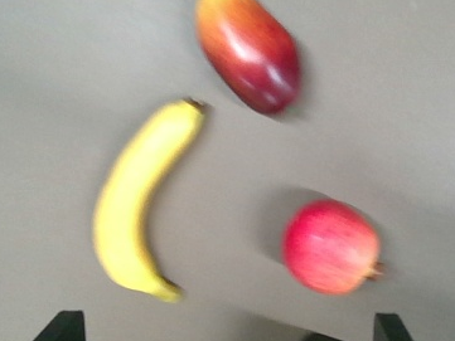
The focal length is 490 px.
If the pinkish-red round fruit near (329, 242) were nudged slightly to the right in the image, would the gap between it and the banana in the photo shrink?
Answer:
no
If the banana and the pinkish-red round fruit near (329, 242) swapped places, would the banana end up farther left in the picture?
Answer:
no
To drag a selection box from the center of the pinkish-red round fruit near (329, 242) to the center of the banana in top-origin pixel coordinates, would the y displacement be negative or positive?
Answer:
negative
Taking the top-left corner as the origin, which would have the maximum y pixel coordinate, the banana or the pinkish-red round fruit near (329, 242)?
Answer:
the pinkish-red round fruit
